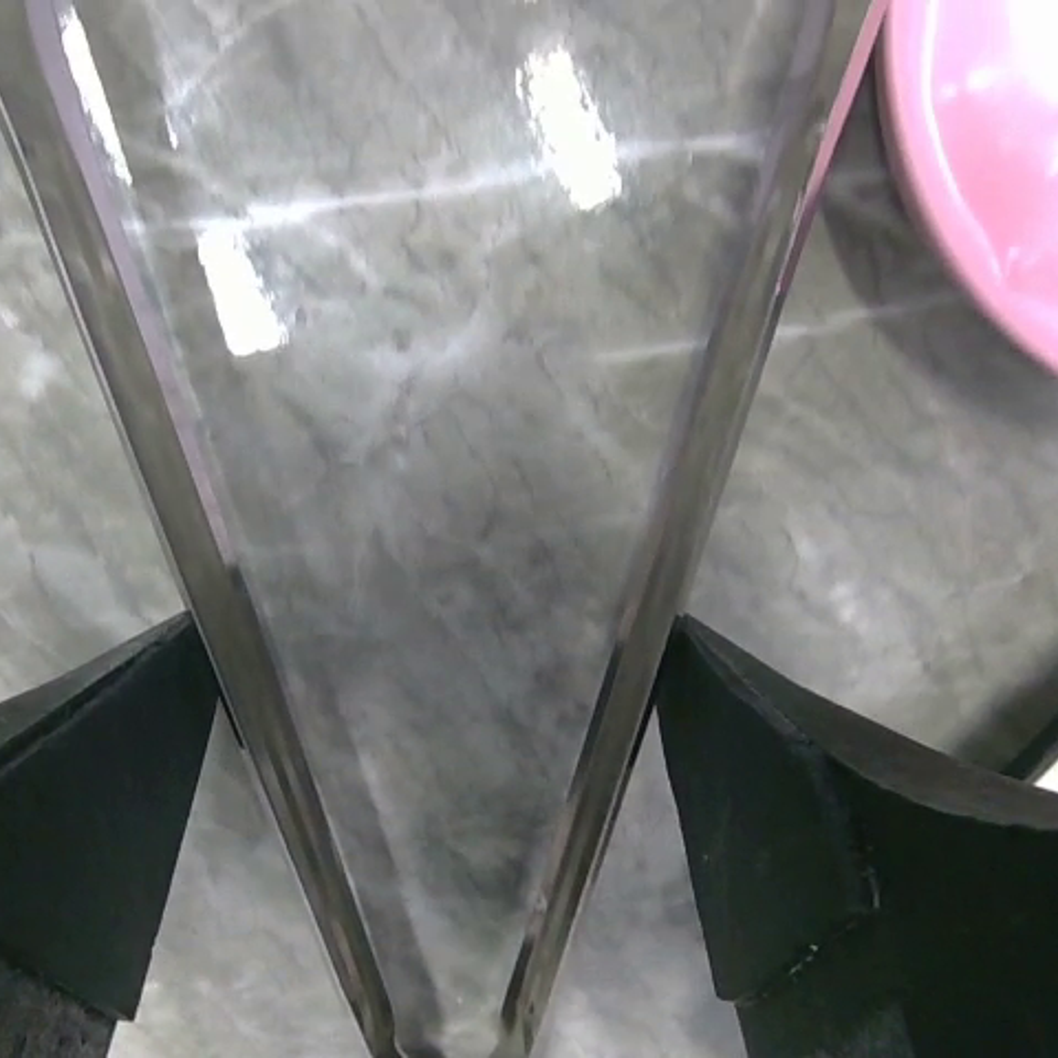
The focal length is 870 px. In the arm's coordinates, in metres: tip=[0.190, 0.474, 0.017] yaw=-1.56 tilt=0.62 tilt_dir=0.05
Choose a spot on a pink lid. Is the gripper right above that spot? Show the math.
Pink lid: at (1015, 98)
Where the gripper would land: (432, 626)
Error right in the picture ≈ 0.083 m
Error up in the picture ≈ 0.083 m
Picture right, in the arm's axes = (cos(yaw), sin(yaw)) = (cos(-1.56), sin(-1.56)) = (0.011, -1.000)
Picture up, in the arm's axes = (-sin(yaw), cos(yaw)) = (1.000, 0.011)
Move = error right × picture right + error up × picture up = 0.083 × (0.011, -1.000) + 0.083 × (1.000, 0.011) = (0.084, -0.082) m
New position = tip + move = (0.190, 0.474) + (0.084, -0.082) = (0.274, 0.392) m
Length of the move = √(0.084² + (-0.082)²) = 0.117 m
Lined up (within 0.02 m)? 0.117 ≥ 0.02, so no
